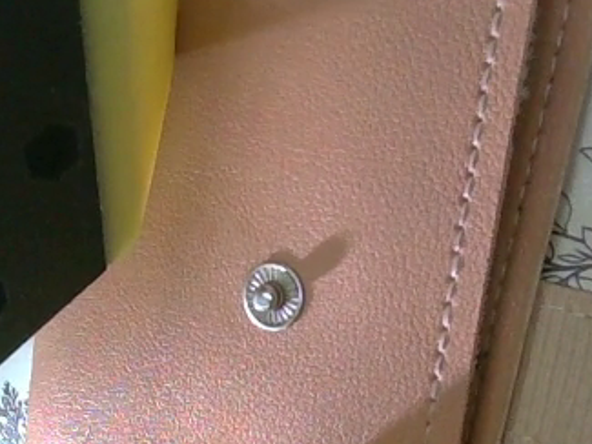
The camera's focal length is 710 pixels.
Looking through the camera, the spot at (214, 352) is about 9.7 cm away.
Looking through the camera, the spot at (490, 322) is about 8.5 cm away.
The range from the camera to the spot at (57, 86) is 6.8 cm.
